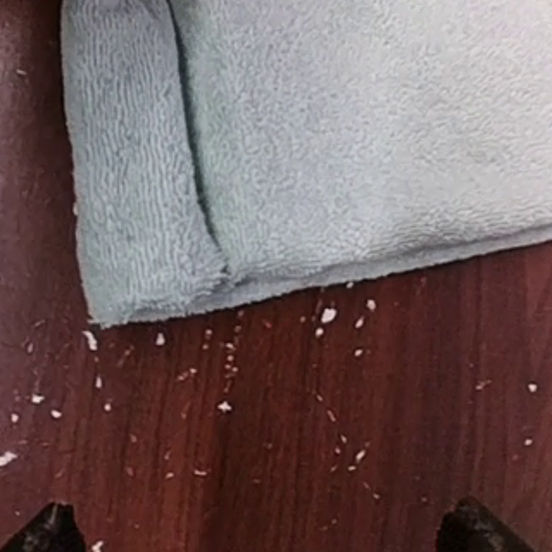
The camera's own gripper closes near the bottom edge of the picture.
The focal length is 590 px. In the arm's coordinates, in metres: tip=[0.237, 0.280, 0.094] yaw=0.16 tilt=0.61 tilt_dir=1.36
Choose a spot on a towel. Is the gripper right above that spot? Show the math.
Towel: pixel (323, 100)
Going straight down, the gripper lands at: (196, 439)
Offset right in the image ~ 0.037 m
Offset up in the image ~ 0.103 m
Image right, in the arm's axes = (cos(yaw), sin(yaw)) = (cos(0.16), sin(0.16)) = (0.987, 0.159)
Image up, in the arm's axes = (-sin(yaw), cos(yaw)) = (-0.159, 0.987)
Move = offset right * image right + offset up * image up = 0.037 * (0.987, 0.159) + 0.103 * (-0.159, 0.987) = (0.020, 0.108) m
New position = tip + move = (0.237, 0.280) + (0.020, 0.108) = (0.257, 0.388) m
Distance to move = sqrt(0.020**2 + 0.108**2) = 0.110 m
Lined up (within 0.02 m)? 0.110 >= 0.02, so no
